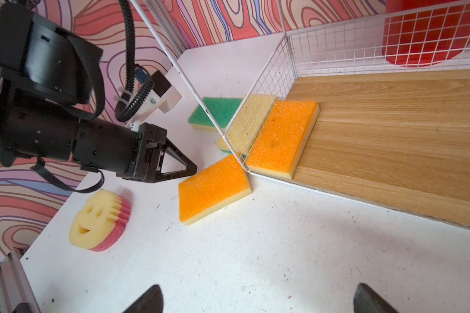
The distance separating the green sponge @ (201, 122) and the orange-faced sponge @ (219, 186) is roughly 16.4 cm.
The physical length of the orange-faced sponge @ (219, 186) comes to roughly 11.5 cm.
